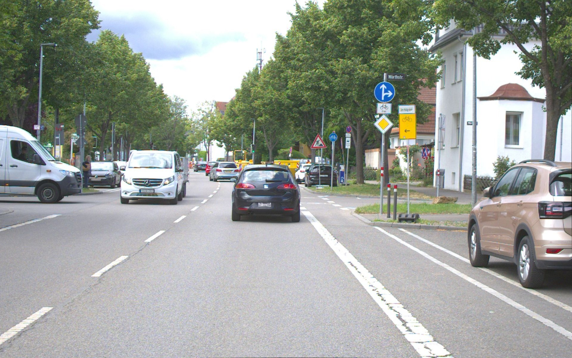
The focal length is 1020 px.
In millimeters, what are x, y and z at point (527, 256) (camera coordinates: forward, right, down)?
(12641, 3013, 996)

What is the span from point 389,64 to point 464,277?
109 feet

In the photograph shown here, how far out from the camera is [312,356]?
26.3 feet

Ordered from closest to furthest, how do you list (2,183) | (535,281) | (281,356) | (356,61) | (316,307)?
(281,356)
(316,307)
(535,281)
(2,183)
(356,61)

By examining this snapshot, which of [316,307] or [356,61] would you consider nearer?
[316,307]

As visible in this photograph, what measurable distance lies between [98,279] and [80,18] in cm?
3121

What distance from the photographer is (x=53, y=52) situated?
4376 cm

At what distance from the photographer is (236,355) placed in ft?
26.1

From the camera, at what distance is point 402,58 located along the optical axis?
46.9 metres

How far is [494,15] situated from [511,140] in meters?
24.7

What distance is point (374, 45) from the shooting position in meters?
48.4

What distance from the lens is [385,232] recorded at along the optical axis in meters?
22.2

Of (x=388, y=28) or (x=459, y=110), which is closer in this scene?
(x=388, y=28)

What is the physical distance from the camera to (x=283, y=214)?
81.2 feet

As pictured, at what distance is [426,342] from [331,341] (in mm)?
807

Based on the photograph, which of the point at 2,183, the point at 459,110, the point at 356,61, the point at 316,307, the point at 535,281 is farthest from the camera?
the point at 459,110

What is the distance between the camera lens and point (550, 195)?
12319 mm

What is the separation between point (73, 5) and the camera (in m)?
42.7

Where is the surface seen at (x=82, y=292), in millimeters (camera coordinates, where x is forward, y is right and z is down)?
(11577, -2282, 1318)

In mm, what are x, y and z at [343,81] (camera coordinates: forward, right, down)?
(46360, 2686, -4234)

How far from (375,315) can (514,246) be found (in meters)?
3.71

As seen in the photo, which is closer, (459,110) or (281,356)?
(281,356)

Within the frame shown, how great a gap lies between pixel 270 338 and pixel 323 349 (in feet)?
1.92
